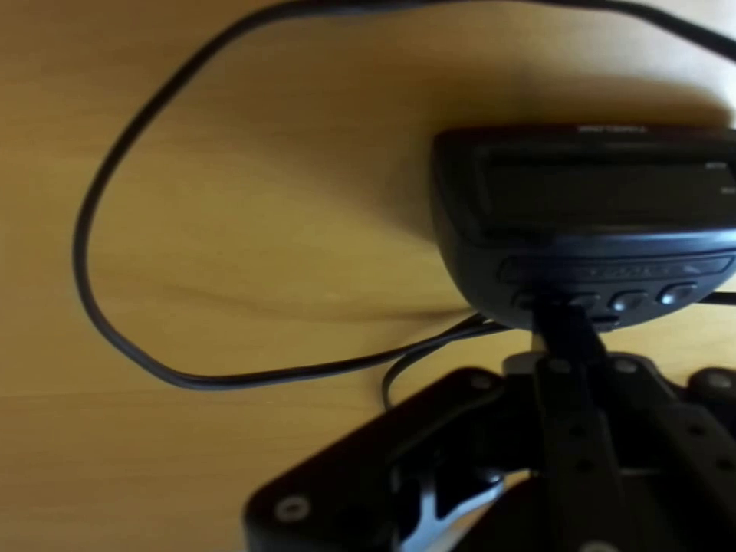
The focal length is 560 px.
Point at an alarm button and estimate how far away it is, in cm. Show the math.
Pixel: (676, 292)
Edge pixels: (657, 298), (696, 288)
Size in pixels = √((696 - 657)² + (298 - 288)²) = 40 px
Real size ≈ 1.2 cm
Distance = focal length × real size / size in pixels = 560 × 1.2 / 40 = 16.8 cm
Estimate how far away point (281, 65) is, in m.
0.139
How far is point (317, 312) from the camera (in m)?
0.211
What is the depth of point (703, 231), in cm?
14.3
